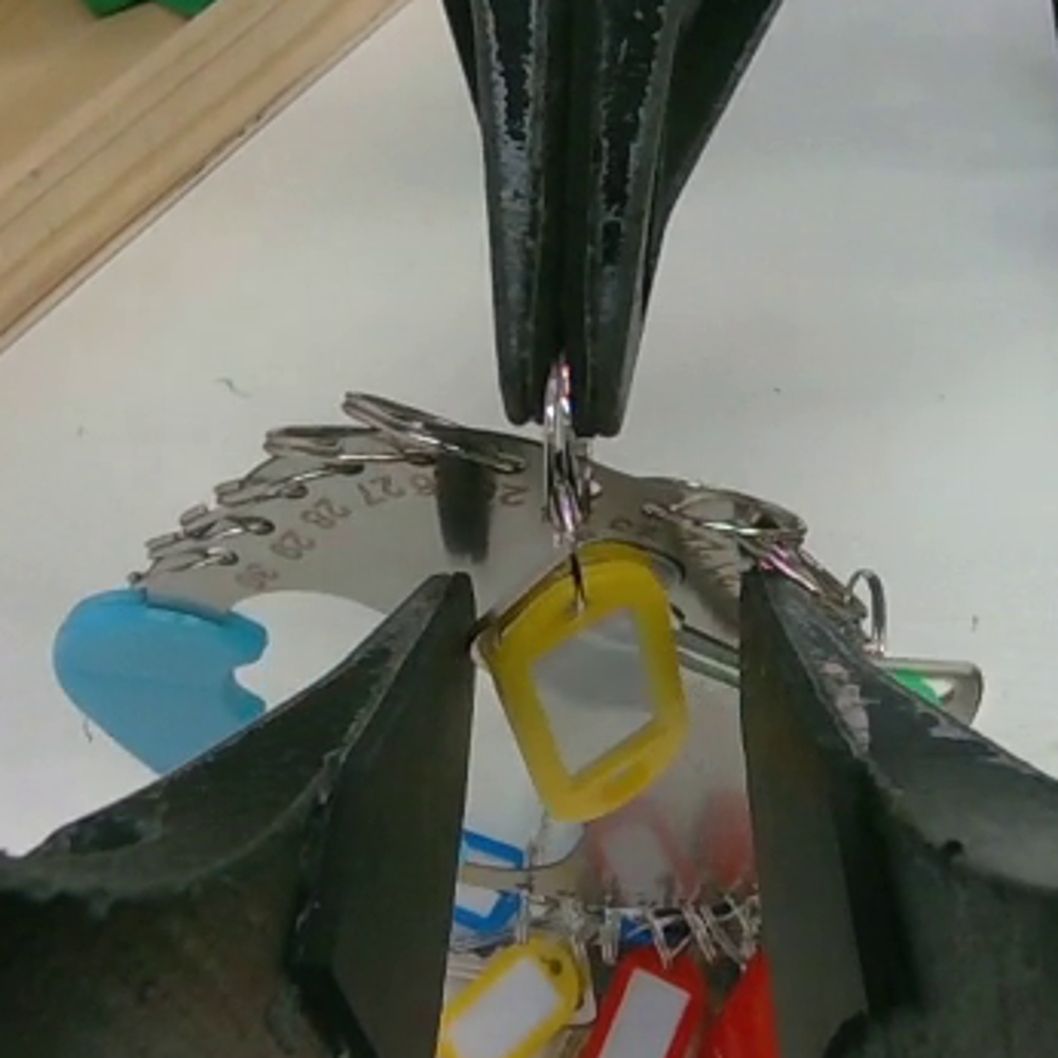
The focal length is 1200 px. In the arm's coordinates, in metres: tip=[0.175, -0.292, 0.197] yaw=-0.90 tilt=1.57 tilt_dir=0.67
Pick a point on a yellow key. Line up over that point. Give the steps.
Yellow key: at (585, 671)
Going straight down, the gripper lands at: (602, 595)
Error right in the picture ~ -0.002 m
Error up in the picture ~ -0.012 m
Picture right, in the arm's axes = (cos(yaw), sin(yaw)) = (cos(-0.90), sin(-0.90)) = (0.622, -0.783)
Picture up, in the arm's axes = (-sin(yaw), cos(yaw)) = (0.783, 0.622)
Move = error right * picture right + error up * picture up = -0.002 * (0.622, -0.783) + (-0.012) * (0.783, 0.622) = (-0.011, -0.006) m
New position = tip + move = (0.175, -0.292) + (-0.011, -0.006) = (0.164, -0.298) m
Distance to move = sqrt((-0.011)**2 + (-0.006)**2) = 0.013 m
Lined up before the move (within 0.02 m)? 0.013 < 0.02, so yes
